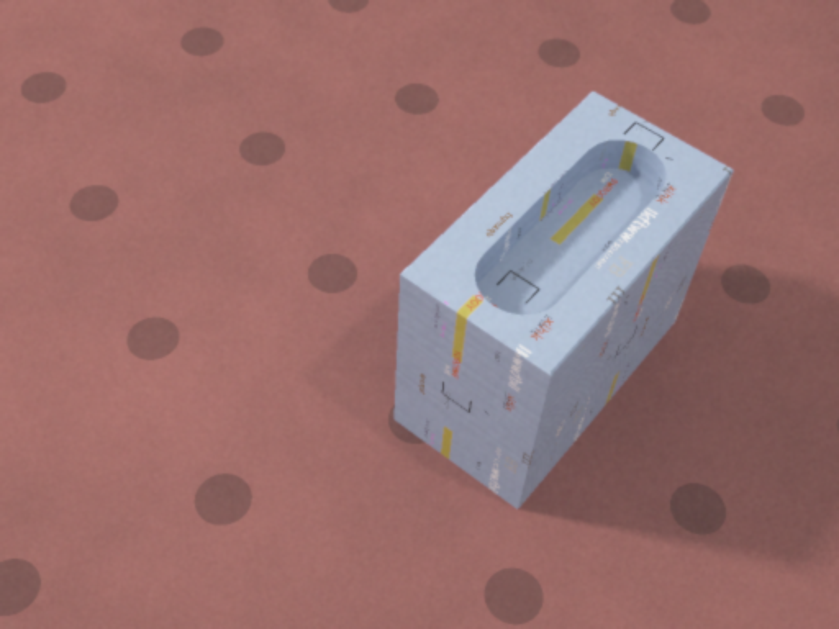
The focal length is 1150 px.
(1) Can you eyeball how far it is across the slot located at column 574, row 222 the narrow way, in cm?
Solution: 2.1 cm
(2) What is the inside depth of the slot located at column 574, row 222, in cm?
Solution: 1.0 cm
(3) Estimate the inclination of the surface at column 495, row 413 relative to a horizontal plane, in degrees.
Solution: 90 deg
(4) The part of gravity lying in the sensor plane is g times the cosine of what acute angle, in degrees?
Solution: 55 deg
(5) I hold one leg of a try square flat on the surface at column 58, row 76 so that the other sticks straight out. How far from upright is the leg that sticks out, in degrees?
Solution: 0 deg
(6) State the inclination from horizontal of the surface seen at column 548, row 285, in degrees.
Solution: 0 deg
